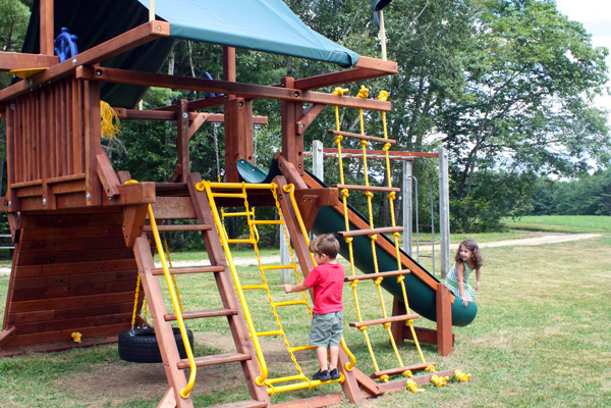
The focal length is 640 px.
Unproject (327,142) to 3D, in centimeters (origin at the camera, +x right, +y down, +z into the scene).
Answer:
(96, -271, 2811)

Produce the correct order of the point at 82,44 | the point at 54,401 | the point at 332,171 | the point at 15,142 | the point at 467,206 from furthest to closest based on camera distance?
the point at 467,206 > the point at 332,171 > the point at 82,44 > the point at 15,142 > the point at 54,401

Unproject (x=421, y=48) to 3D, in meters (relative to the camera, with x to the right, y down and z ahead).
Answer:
(5.15, -6.91, 28.42)

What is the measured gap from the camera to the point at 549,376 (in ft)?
19.0

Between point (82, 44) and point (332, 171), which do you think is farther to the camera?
point (332, 171)

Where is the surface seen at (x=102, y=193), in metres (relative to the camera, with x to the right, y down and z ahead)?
(-1.60, -0.08, 5.04)

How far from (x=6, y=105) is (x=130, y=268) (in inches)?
96.1

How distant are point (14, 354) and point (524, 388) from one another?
534 cm

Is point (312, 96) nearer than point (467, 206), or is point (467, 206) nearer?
point (312, 96)

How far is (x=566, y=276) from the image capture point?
1409cm

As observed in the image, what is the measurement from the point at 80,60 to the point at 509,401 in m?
4.25

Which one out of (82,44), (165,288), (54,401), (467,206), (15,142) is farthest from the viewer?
(467,206)

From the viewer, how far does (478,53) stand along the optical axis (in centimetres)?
3138

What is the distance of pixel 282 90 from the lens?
5973mm

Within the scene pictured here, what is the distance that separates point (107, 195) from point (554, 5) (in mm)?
36838

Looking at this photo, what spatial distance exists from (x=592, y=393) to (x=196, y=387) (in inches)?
133

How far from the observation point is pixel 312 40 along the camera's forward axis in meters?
5.59

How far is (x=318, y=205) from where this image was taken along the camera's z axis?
18.7ft

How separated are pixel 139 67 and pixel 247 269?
24.8 ft

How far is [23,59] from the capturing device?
534 centimetres

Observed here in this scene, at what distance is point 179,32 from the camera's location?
4359 millimetres

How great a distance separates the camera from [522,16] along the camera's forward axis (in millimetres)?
34844

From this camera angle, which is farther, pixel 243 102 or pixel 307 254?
pixel 243 102
